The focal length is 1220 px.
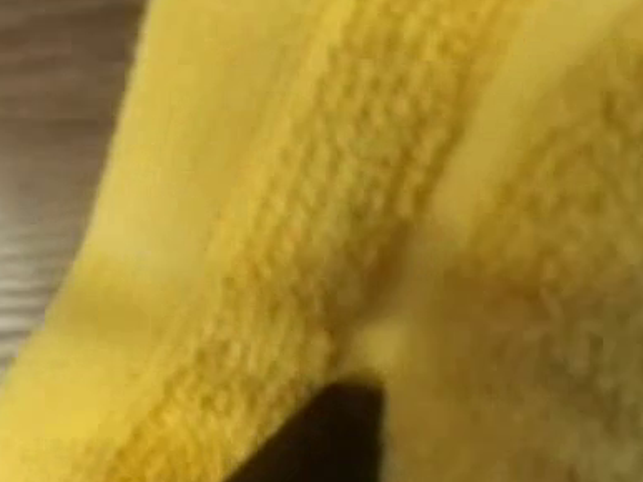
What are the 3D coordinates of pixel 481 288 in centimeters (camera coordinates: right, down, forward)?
(1.6, 0.5, 12.2)

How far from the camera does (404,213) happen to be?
0.12 metres

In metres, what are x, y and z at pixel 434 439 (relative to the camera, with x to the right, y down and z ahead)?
(0.012, 0.021, 0.126)

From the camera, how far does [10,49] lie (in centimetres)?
16.6

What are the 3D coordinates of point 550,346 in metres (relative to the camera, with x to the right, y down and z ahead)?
(0.023, 0.011, 0.120)

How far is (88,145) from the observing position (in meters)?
0.17

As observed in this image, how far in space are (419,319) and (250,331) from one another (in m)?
0.02

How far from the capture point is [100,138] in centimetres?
16.4

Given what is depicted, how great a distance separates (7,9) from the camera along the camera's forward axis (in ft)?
0.54

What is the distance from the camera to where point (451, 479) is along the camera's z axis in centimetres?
12.6

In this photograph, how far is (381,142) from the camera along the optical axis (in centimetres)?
11.9

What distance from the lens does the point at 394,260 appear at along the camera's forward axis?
0.12 meters

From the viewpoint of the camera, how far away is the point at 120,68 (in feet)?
0.53
